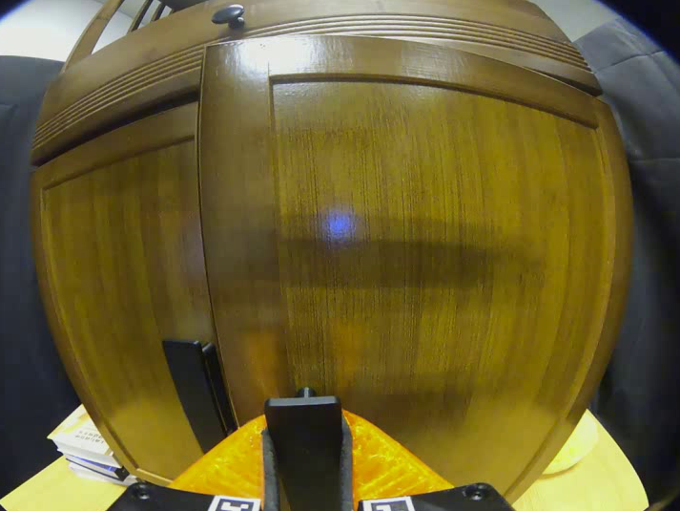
Question: quick check: the surface at column 415, row 188 or the surface at column 355, row 452 closer to cam? Reply in plain English.
Answer: The surface at column 355, row 452, it seems.

Question: Answer this for the image: the surface at column 65, row 276 closer to the camera than the surface at column 526, row 318?
Answer: no

Question: Which is farther out, the surface at column 296, row 81 or the surface at column 214, row 463? Reply in plain English.
Answer: The farther one is the surface at column 296, row 81.

